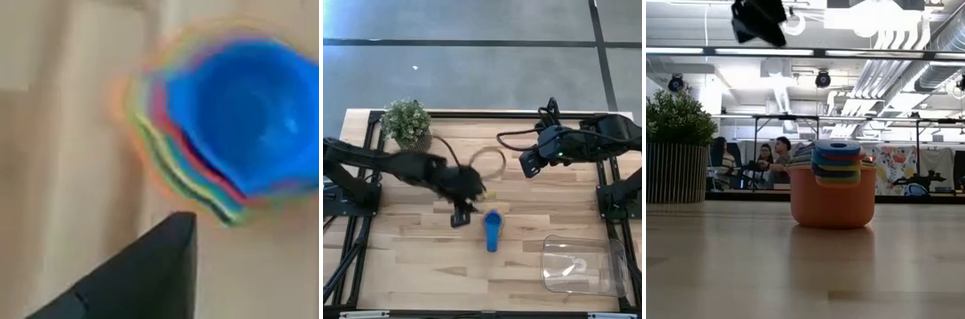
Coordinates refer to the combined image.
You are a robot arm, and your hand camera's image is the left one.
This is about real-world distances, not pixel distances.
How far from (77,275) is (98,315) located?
0.757 ft

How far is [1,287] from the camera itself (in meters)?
0.294

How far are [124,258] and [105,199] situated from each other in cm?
21.5

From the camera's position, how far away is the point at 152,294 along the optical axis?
75 millimetres

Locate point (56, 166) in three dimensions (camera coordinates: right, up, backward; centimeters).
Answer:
(-4.8, -0.3, -30.3)

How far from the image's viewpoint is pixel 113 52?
0.312m

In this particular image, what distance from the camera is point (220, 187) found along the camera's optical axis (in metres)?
0.236

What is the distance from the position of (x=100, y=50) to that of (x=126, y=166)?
6.0 centimetres

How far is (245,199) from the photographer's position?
237mm

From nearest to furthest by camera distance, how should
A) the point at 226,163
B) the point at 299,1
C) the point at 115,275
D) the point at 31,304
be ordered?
1. the point at 115,275
2. the point at 226,163
3. the point at 31,304
4. the point at 299,1

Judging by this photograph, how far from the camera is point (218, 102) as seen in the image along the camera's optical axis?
23.8 cm

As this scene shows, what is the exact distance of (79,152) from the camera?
0.999 ft

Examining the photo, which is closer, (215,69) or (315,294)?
(215,69)

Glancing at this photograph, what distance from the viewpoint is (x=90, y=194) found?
0.990 ft

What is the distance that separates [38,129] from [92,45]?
4.9 cm

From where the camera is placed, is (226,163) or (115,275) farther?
(226,163)

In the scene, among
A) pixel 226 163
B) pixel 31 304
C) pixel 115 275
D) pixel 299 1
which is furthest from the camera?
pixel 299 1

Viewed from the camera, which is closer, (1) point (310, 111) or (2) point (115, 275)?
(2) point (115, 275)

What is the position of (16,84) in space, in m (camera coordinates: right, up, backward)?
(-0.067, 0.036, -0.308)

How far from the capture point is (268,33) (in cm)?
31.7

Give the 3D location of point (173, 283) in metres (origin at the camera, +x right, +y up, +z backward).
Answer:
(0.002, -0.016, -0.083)

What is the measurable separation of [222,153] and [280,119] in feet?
0.093

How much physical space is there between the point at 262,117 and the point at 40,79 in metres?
0.121
